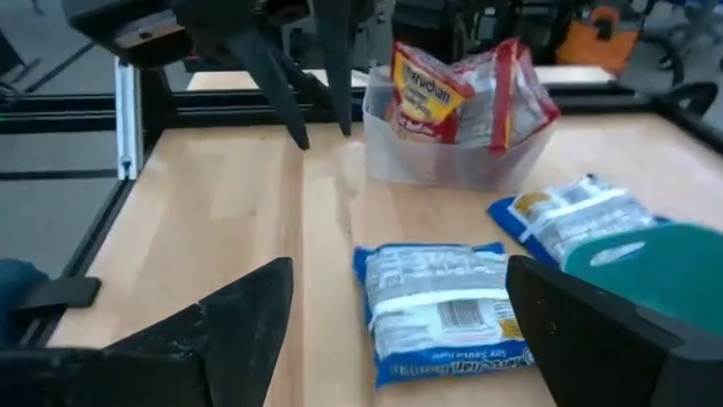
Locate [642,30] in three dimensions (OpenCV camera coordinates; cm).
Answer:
(193.4, -119.0, 254.4)

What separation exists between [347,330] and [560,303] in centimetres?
22.1

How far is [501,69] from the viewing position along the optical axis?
0.366 metres

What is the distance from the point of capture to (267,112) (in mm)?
501

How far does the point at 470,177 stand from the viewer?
1.325 feet

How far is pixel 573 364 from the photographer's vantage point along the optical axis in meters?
0.077

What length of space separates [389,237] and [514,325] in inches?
5.45

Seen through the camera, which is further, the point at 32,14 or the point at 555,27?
the point at 32,14

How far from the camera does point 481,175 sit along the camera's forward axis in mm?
399

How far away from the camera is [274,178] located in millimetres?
420

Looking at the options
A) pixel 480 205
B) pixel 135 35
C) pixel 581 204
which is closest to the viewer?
pixel 135 35

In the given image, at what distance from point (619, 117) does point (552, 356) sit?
1.983 ft

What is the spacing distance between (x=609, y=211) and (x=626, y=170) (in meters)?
0.147

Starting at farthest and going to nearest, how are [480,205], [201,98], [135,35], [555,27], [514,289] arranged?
[555,27] > [201,98] > [480,205] > [135,35] > [514,289]

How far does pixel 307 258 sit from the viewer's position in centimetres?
33.4

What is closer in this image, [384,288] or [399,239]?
[384,288]

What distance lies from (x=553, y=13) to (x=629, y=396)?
10.331 feet

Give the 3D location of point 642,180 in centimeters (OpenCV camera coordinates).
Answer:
(33.4, -2.7, 43.8)

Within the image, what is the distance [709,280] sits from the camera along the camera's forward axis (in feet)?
0.887

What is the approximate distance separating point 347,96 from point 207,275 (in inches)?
8.70

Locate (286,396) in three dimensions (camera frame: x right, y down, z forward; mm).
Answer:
(-50, 128, 245)

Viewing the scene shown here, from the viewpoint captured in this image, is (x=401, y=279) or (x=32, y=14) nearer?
(x=401, y=279)

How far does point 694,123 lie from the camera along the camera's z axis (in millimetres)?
516
